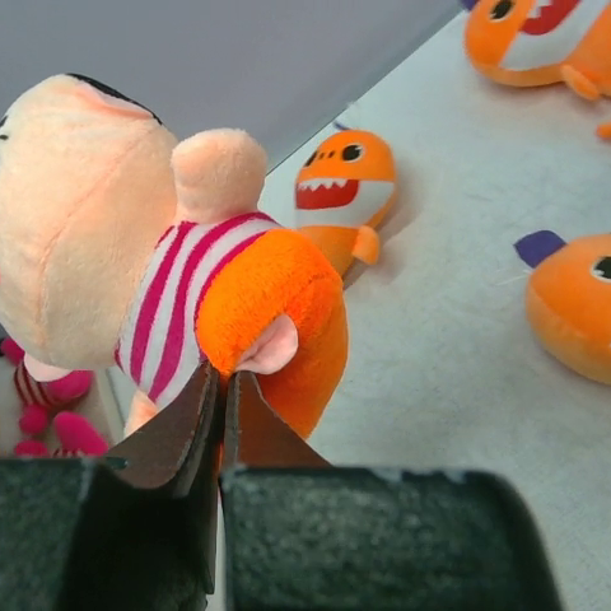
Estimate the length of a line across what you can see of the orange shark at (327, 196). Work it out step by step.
Real size: about 9.9 cm
Edges: (295, 188), (387, 211)
Size in pixels = sqrt((387 - 295)^2 + (211 - 188)^2) = 95 px
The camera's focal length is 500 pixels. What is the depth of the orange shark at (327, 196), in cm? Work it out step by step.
Depth = focal length * real size / size in pixels = 500 * 9.9 / 95 = 52.1 cm
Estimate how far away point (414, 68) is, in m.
0.644
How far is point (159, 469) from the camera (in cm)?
7.2
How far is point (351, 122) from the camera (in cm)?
65.6
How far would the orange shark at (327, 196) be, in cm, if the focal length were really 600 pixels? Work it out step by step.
Depth = focal length * real size / size in pixels = 600 * 9.9 / 95 = 62.5 cm
